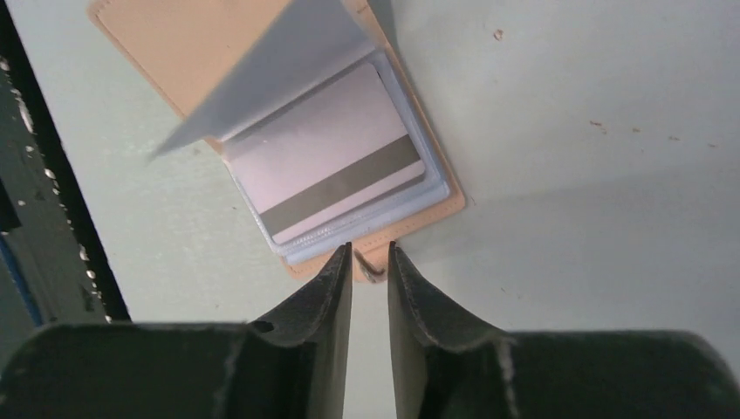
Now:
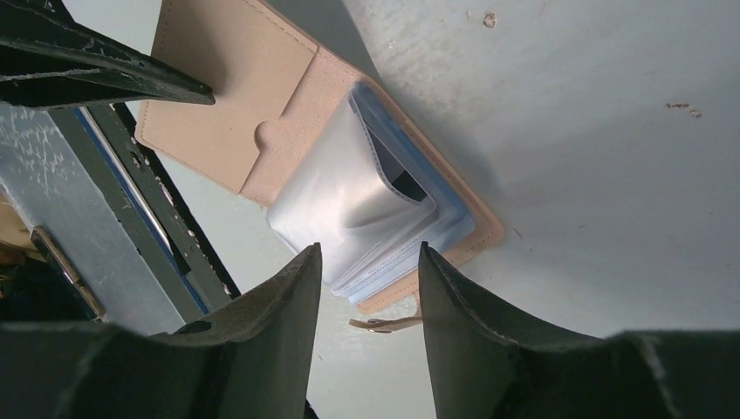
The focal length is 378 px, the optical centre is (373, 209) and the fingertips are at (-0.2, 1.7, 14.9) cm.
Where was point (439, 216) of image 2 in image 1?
[419, 178]
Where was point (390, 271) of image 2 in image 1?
[352, 229]
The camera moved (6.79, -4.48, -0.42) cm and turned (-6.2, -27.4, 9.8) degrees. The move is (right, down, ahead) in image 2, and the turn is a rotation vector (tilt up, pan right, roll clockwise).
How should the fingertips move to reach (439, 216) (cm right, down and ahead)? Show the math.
In image 1: (419, 178)
Lens distortion: small
With the camera's turn undone = (419, 178) rotated by (6.2, 27.4, -9.8) degrees = (621, 98)
Shift in x = 621 - 439 = 182 px
Pixels from centre = 621 - 373 = 248 px
Depth = (focal length * move right - pixels from centre * move ahead) / shift = (378 * 6.79 - 248 * (-0.42)) / 182 = (2566.62 - (-104.16)) / 182 = 2670.78 / 182 = 14.7 cm
Right of the camera = (x - centre x) * depth / focal length = (439 - 373) * 14.7 / 378 = 2.6 cm
Down from the camera = (y - centre y) * depth / focal length = (216 - 209) * 14.7 / 378 = 0.3 cm
From the fingertips = (right, down, depth) - fingertips = (2.6, 0.3, 14.7) - (-0.2, 1.7, 14.9) = (2.8, -1.4, -0.2) cm
If I closed now, would that point be between the fingertips? maybe
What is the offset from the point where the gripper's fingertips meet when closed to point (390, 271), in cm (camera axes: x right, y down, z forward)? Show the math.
In image 1: (352, 229)
Lens distortion: small
With the camera's turn undone = (352, 229) rotated by (6.2, 27.4, -9.8) degrees = (543, 174)
Shift in x = 543 - 390 = 153 px
Pixels from centre = 543 - 373 = 170 px
Depth = (focal length * move right - pixels from centre * move ahead) / shift = (378 * 6.79 - 170 * (-0.42)) / 153 = (2566.62 - (-71.4)) / 153 = 2638.02 / 153 = 17.2 cm
Right of the camera = (x - centre x) * depth / focal length = (390 - 373) * 17.2 / 378 = 0.8 cm
Down from the camera = (y - centre y) * depth / focal length = (271 - 209) * 17.2 / 378 = 2.8 cm
From the fingertips = (right, down, depth) - fingertips = (0.8, 2.8, 17.2) - (-0.2, 1.7, 14.9) = (1.0, 1.1, 2.3) cm
If I closed now, would that point be between the fingertips? no
